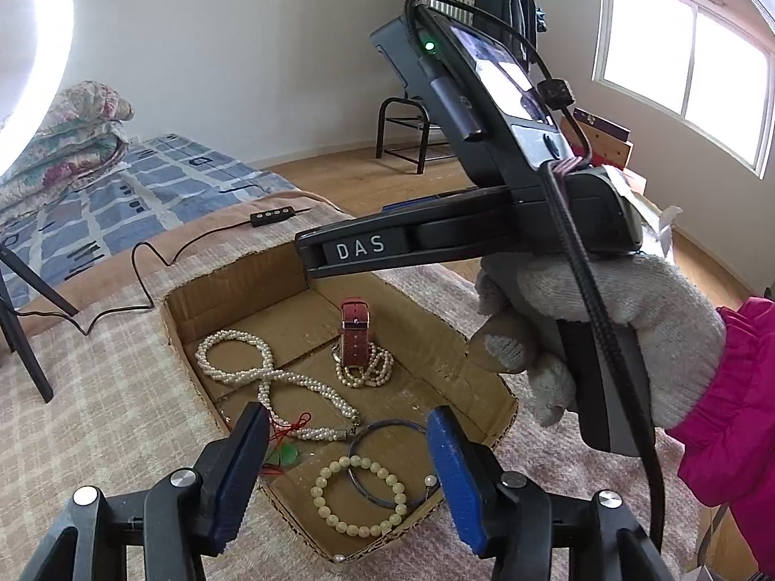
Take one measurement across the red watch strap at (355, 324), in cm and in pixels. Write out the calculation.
Real span ≈ 5.4 cm
Opposite edges: (355, 297), (355, 367)
Apparent span = 367 − 297 = 70 px
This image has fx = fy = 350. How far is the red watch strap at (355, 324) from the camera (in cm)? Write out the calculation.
Depth = focal length × real span / apparent span = 350 × 5.4 / 70 = 27.0 cm
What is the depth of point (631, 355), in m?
0.09
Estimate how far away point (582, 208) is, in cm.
7.5
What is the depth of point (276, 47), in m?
1.23
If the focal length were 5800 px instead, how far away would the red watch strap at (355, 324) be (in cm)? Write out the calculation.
Depth = focal length × real span / apparent span = 5800 × 5.4 / 70 = 447.4 cm
